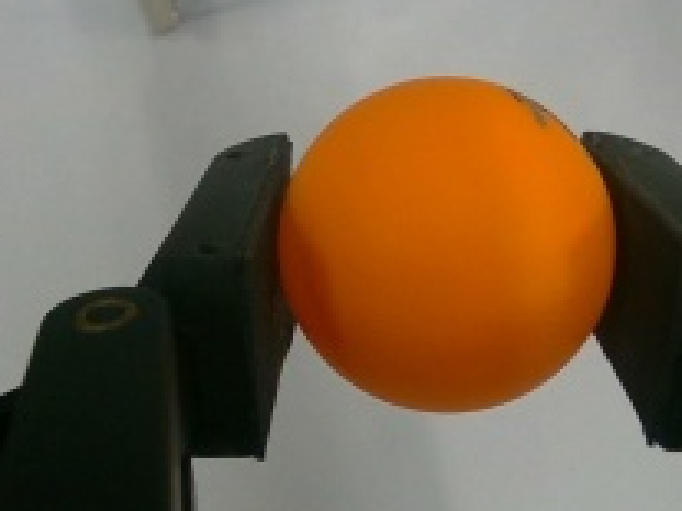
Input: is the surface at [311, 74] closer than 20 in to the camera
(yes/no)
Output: Yes
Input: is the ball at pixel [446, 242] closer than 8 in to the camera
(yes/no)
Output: Yes
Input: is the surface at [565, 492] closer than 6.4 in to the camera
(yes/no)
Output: No
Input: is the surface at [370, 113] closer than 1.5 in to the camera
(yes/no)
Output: No
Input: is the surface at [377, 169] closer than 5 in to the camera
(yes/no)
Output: Yes
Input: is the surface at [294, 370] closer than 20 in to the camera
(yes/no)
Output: Yes
